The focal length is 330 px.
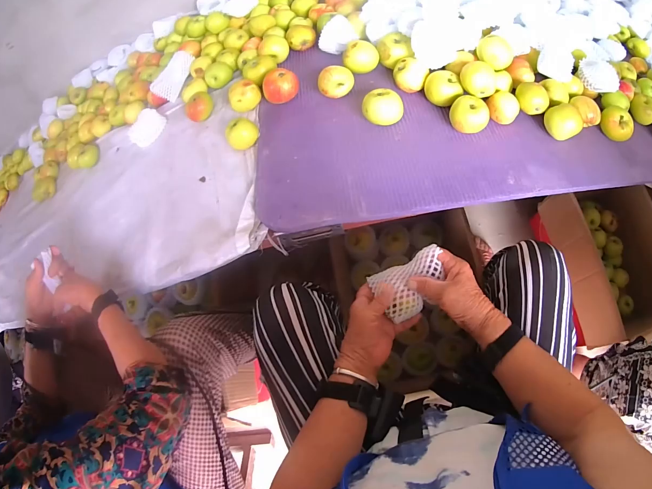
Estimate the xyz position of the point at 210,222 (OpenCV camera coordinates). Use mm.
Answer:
(-194, -39, 529)

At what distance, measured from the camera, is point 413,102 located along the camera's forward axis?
0.53 meters

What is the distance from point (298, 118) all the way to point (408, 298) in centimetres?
36.5

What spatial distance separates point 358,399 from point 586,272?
23.22 inches

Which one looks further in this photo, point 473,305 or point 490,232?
point 490,232

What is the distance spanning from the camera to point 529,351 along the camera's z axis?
0.32 meters

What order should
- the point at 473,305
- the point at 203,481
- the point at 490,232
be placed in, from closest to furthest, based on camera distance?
the point at 473,305, the point at 203,481, the point at 490,232

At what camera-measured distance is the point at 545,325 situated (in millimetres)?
345

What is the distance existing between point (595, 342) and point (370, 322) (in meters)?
0.59

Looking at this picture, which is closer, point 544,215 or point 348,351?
point 348,351

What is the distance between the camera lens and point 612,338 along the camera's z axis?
1.596 feet

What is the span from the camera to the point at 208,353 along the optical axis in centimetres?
45.5

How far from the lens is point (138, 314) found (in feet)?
2.25

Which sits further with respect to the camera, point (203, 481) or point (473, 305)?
point (203, 481)

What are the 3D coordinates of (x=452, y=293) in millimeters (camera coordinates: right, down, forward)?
(151, 58, 373)

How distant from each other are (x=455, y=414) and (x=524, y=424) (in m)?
0.12

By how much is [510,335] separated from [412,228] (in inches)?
20.28

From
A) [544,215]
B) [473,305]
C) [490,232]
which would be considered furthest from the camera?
[490,232]

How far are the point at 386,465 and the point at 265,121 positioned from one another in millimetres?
566

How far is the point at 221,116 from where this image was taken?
61.4 cm

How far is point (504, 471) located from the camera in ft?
0.64

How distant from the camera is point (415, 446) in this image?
0.29m

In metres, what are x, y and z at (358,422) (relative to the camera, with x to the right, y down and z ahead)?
(0.032, 0.204, 0.341)
